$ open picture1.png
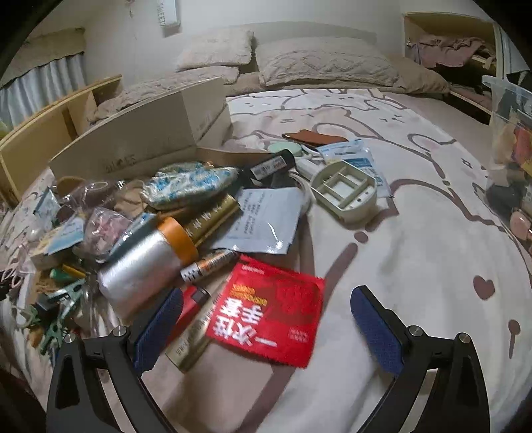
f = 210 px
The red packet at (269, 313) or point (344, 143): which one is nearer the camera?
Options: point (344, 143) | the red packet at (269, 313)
the red packet at (269, 313)
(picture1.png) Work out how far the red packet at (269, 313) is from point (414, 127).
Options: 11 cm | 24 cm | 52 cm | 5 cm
52 cm
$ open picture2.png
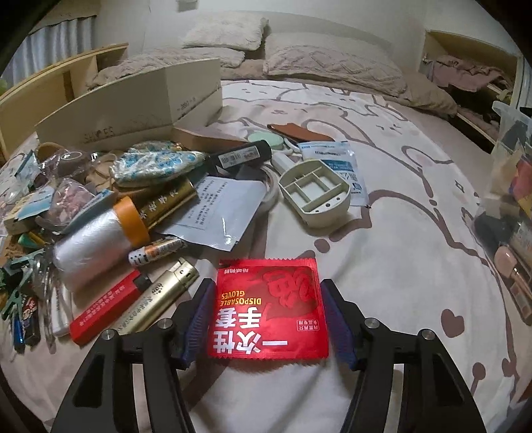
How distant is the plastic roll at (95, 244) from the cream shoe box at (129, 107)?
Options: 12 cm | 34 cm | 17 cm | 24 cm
17 cm
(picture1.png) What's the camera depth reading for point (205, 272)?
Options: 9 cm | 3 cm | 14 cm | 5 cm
14 cm
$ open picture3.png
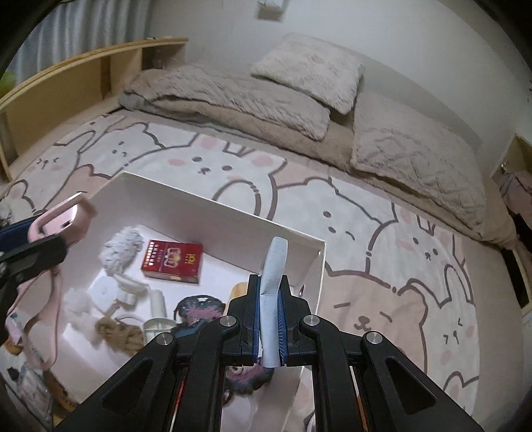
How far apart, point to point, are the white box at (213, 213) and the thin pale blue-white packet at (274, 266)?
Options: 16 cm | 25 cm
16 cm
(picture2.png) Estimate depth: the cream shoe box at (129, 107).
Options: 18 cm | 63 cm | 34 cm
18 cm
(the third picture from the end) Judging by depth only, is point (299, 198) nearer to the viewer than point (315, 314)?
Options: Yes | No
No
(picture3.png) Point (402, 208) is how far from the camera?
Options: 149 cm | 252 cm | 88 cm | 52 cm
52 cm
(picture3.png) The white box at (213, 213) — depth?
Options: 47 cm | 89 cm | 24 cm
24 cm
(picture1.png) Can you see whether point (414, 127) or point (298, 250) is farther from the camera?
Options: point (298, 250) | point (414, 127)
point (414, 127)
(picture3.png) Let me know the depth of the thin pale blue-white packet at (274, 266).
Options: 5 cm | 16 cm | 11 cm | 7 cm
11 cm
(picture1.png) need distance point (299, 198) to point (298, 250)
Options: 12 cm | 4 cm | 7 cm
4 cm
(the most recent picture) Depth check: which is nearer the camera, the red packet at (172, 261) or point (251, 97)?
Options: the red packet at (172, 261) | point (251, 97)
the red packet at (172, 261)
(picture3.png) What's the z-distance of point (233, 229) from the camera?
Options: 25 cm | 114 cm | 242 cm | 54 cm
25 cm
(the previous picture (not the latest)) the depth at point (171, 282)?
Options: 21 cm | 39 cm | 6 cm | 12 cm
12 cm
